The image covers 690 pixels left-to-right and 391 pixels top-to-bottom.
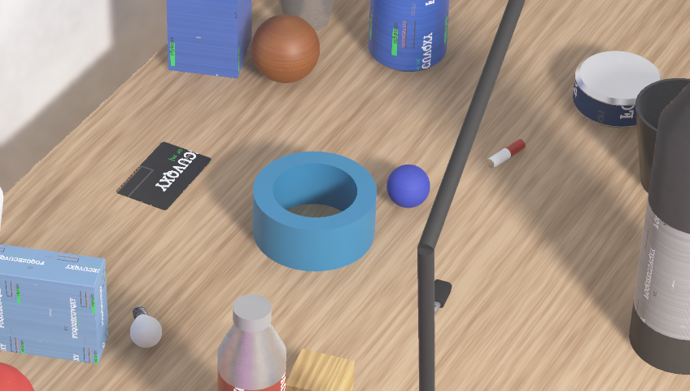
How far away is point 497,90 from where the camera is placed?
2.356 metres

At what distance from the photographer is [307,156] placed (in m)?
2.191

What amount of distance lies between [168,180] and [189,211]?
48 millimetres

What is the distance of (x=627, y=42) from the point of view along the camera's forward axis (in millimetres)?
2422

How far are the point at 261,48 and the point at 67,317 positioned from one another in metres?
0.416

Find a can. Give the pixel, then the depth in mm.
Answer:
[612, 87], 2305 mm

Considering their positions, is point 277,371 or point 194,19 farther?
point 194,19

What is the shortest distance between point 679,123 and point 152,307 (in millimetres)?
495

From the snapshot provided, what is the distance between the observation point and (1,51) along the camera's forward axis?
2.288 meters

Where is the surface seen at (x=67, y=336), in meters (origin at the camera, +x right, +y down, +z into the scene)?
(-0.233, 0.118, 2.029)

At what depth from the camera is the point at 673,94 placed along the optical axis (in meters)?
2.239

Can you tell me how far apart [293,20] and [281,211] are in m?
0.264

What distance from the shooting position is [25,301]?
2.012 m

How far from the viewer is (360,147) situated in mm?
2281

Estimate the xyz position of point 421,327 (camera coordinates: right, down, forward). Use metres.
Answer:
(0.054, 0.094, 1.722)

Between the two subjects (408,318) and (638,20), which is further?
(638,20)

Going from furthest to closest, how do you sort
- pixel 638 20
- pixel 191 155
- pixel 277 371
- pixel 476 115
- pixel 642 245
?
pixel 638 20
pixel 191 155
pixel 642 245
pixel 277 371
pixel 476 115

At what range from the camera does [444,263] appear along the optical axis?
215.6 centimetres
